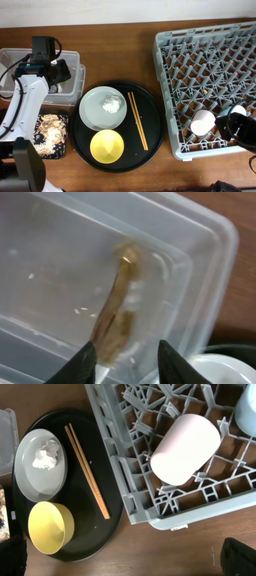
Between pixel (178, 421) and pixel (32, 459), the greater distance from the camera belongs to pixel (32, 459).
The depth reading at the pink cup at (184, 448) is 27 cm.
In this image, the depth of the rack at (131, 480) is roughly 34 cm.
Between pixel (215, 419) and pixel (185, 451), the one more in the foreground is pixel (185, 451).
